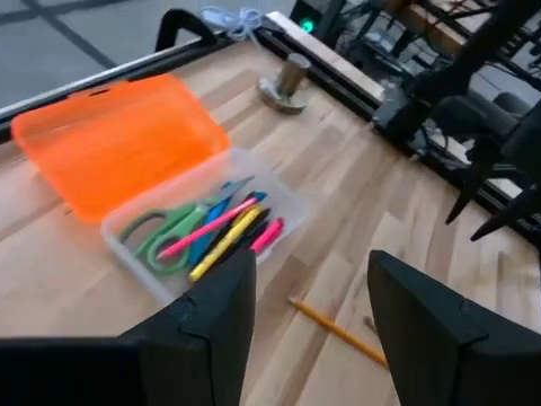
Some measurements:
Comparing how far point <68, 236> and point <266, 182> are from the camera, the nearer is point <68, 236>.
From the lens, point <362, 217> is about 55 centimetres away.
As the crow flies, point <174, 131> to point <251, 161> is 11 centimetres.
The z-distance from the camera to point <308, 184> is 55 centimetres.
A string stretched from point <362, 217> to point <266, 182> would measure 17 centimetres.
